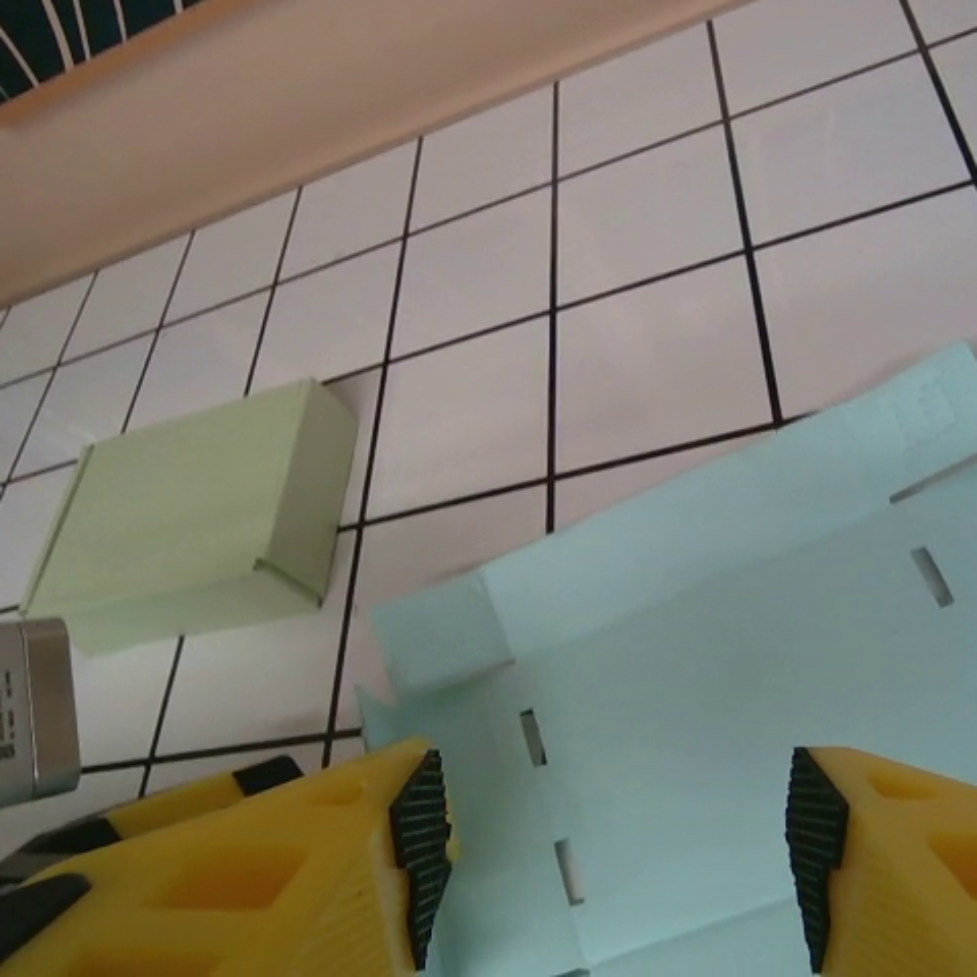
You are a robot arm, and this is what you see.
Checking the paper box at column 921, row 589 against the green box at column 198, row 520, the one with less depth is the paper box.
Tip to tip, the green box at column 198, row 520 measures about 159 millimeters.
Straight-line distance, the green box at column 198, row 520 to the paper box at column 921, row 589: 308 millimeters.
